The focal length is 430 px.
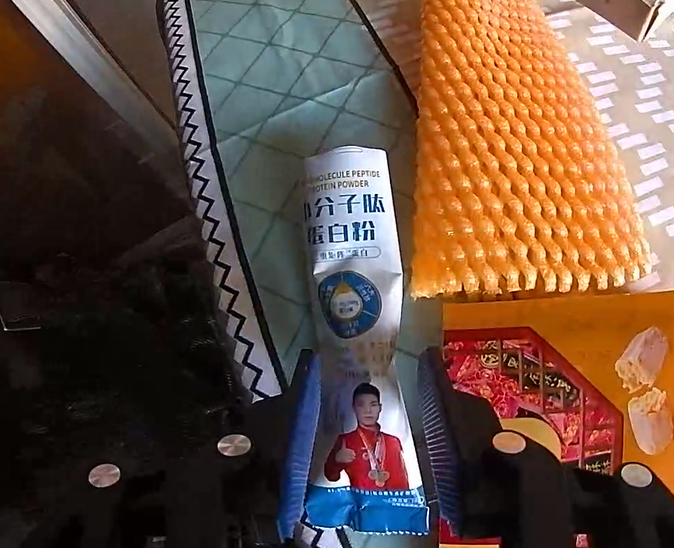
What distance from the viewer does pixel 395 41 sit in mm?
174

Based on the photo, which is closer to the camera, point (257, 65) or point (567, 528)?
point (567, 528)

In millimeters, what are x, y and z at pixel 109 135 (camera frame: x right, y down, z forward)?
(-363, -213, 587)

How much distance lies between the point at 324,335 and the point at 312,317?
0.067 feet

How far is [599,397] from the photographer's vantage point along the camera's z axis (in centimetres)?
10.9

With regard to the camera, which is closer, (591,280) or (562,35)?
(591,280)

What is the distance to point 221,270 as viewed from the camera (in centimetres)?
15.8

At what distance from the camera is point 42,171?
557 mm

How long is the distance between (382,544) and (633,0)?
0.17 meters

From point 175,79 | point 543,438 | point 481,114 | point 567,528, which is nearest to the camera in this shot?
point 567,528

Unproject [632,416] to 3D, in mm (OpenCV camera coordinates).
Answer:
(89, 44, 103)

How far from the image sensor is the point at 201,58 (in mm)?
189

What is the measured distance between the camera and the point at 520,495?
2.36 inches

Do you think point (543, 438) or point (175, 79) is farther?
point (175, 79)

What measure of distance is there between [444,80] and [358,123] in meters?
0.04

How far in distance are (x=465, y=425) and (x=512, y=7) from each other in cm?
16.7

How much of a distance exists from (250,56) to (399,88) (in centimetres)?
7.5

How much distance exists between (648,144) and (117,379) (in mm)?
304

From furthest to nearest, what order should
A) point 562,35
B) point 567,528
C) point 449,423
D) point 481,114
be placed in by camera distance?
point 562,35
point 481,114
point 449,423
point 567,528

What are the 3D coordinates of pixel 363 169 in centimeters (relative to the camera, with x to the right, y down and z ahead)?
(0.8, -3.2, 13.1)

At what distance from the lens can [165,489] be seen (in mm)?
67

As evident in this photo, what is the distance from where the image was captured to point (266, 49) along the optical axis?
7.23 inches

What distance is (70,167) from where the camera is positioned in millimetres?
590
